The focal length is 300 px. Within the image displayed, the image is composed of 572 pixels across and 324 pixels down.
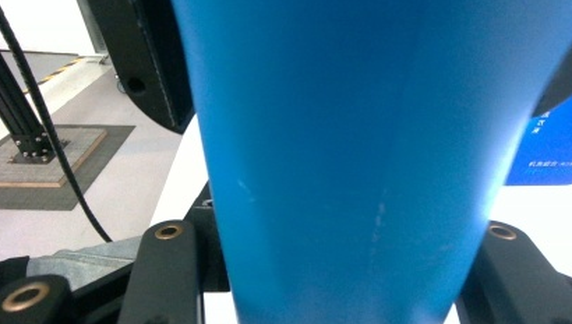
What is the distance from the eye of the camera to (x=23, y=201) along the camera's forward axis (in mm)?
1169

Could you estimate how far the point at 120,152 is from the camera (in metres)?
1.46

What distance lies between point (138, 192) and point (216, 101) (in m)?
1.35

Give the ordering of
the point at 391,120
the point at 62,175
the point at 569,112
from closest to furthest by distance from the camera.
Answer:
the point at 391,120
the point at 569,112
the point at 62,175

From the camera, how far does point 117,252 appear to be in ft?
1.08

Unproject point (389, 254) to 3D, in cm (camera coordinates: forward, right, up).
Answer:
(5.2, 1.8, -1.6)

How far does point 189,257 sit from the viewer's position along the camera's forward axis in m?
0.07

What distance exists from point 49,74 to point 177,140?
1.37 m

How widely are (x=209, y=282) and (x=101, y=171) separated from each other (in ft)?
4.93

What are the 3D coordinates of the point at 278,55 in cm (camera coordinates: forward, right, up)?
(3.6, -0.1, 1.3)

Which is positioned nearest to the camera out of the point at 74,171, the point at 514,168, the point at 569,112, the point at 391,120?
the point at 391,120

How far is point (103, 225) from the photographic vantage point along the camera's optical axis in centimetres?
109.9

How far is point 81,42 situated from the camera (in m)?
2.42

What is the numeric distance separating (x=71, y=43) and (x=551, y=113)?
3.09 meters

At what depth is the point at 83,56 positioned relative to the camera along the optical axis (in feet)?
7.92

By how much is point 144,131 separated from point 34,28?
1769mm

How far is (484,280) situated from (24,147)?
174.7cm

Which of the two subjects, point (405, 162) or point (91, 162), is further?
point (91, 162)

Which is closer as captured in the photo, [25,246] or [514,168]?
[514,168]

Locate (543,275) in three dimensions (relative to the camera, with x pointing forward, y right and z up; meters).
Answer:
(0.061, 0.053, -0.023)

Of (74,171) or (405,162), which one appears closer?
(405,162)

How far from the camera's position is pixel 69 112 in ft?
5.76

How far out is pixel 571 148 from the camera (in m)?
0.26
